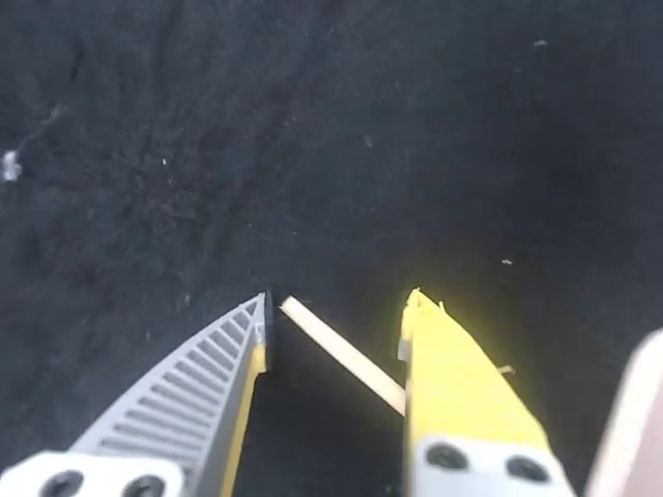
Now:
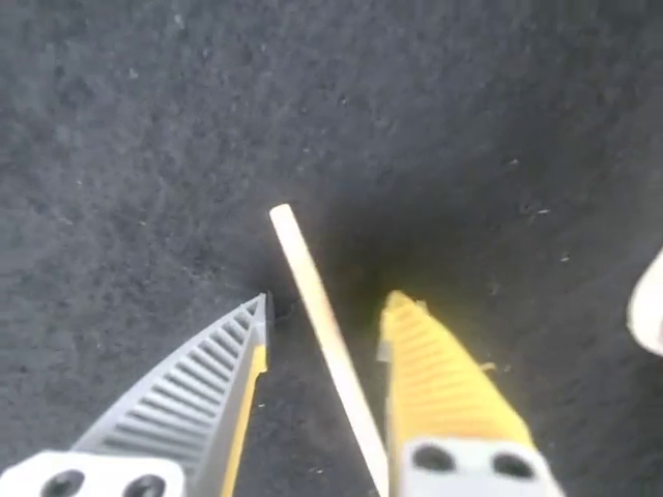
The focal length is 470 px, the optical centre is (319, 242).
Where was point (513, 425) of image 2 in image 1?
on the gripper
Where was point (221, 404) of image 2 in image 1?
on the gripper
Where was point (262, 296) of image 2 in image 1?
on the gripper
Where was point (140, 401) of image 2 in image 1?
on the gripper
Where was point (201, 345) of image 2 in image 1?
on the gripper
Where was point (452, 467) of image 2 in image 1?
on the gripper
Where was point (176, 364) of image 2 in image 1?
on the gripper
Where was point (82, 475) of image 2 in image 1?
on the gripper
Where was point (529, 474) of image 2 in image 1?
on the gripper
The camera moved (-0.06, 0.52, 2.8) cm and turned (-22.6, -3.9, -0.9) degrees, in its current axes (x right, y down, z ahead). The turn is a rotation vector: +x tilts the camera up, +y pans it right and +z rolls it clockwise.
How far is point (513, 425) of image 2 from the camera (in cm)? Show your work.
In image 1: it moves with the camera, so can't triangulate
Depth by eye ≈ 8.3 cm
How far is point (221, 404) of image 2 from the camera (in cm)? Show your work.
In image 1: it moves with the camera, so can't triangulate
Depth by eye ≈ 9.0 cm
